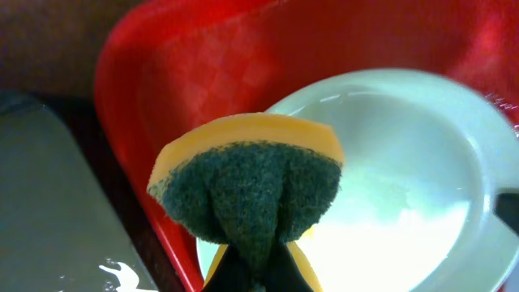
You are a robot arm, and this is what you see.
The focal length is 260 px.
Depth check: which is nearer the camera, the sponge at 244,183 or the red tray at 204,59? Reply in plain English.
Comparing the sponge at 244,183 with the red tray at 204,59, the nearer to the camera is the sponge.
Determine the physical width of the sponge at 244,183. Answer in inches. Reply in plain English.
To fit around the sponge at 244,183, the fingers should spread 1.6 in.
